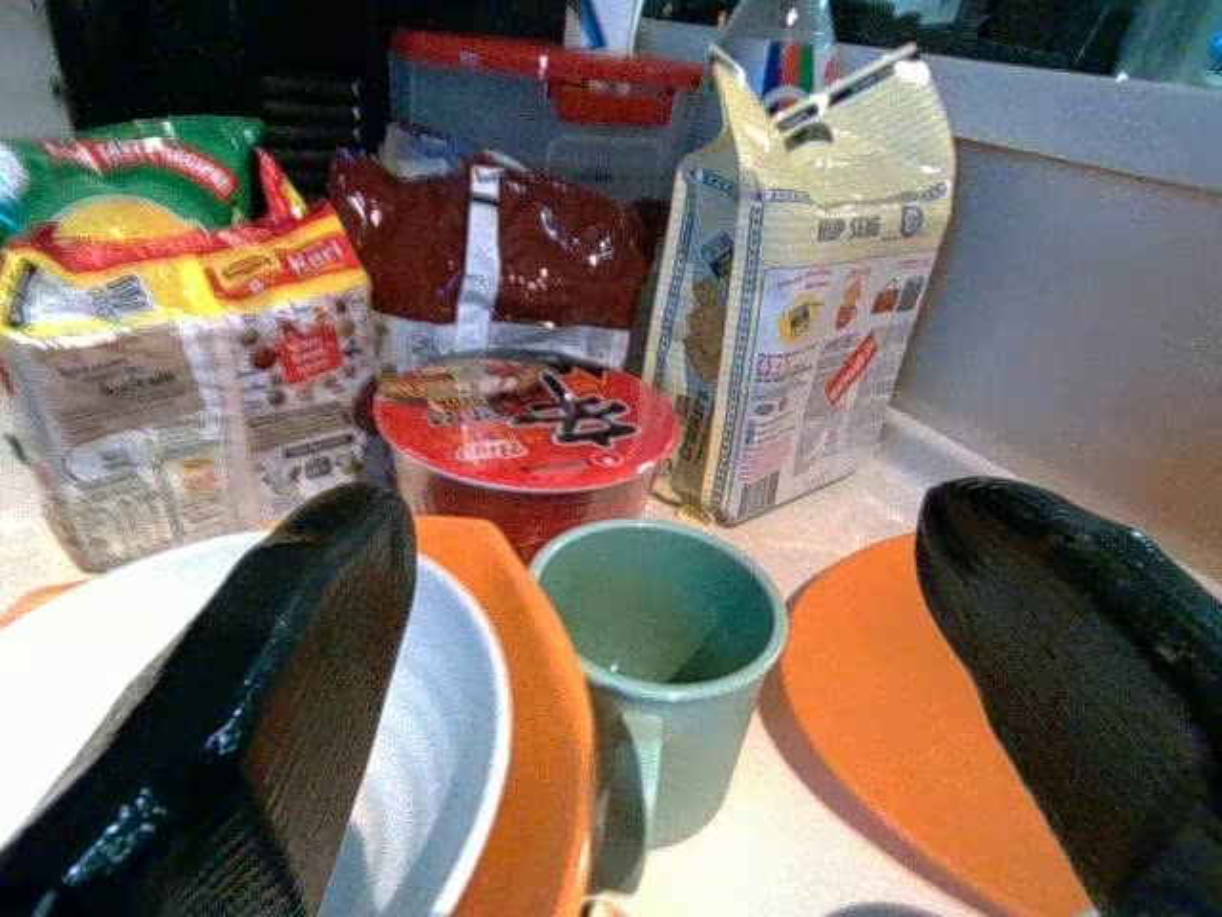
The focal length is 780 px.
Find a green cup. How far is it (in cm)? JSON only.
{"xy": [659, 633], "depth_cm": 29.7}
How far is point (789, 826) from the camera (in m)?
0.27
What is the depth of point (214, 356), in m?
0.32
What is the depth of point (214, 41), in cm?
40.7
